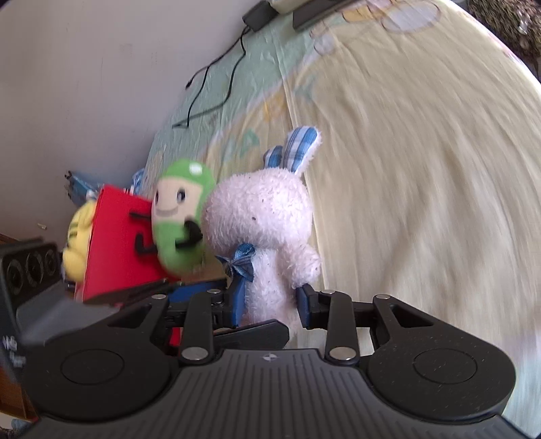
<question>In this image, is the white plush rabbit seen at (260, 216) over 20 centimetres away from the camera?</question>
<answer>nope</answer>
<question>In this image, is the yellow plush seen at (78, 236) over 16 centimetres away from the camera?</question>
<answer>yep</answer>
<question>In this image, is the red box seen at (118, 243) over 13 centimetres away from the camera?</question>
<answer>yep</answer>
